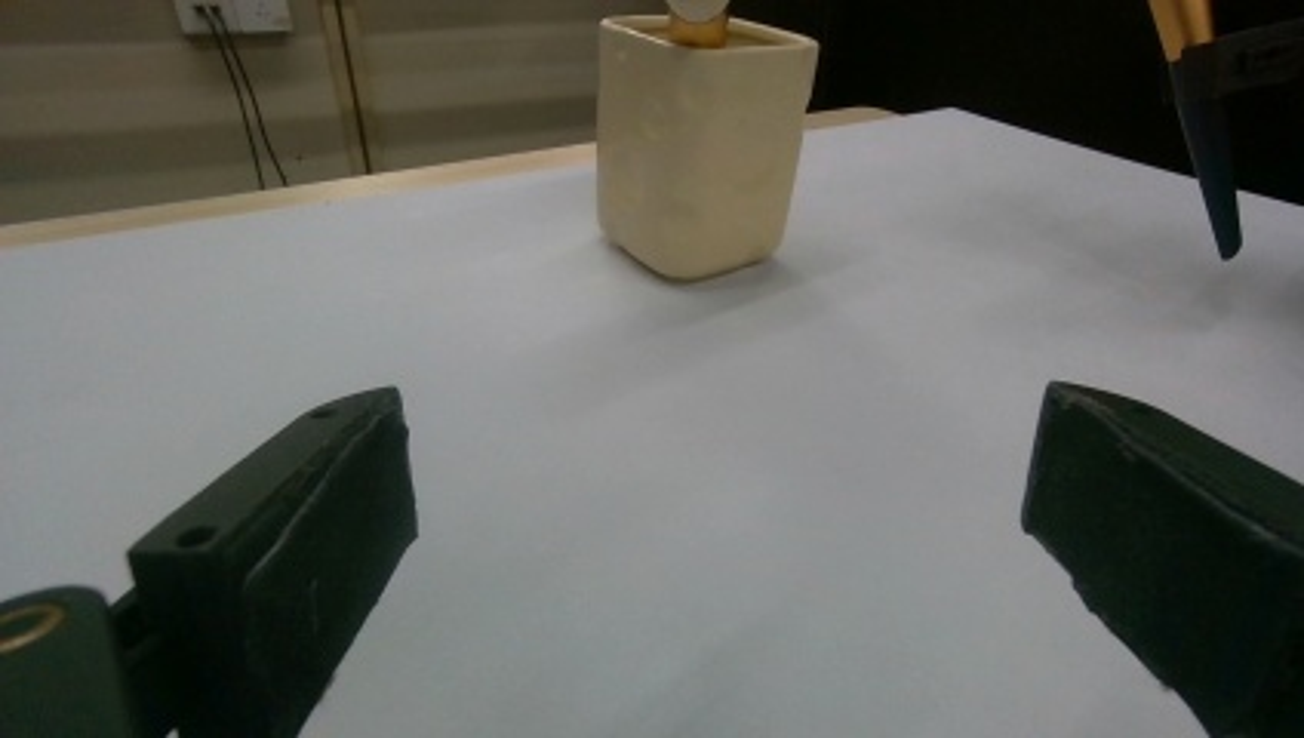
The beige cup is approximately four inches in width.
The beige cup sits eleven inches from the camera.
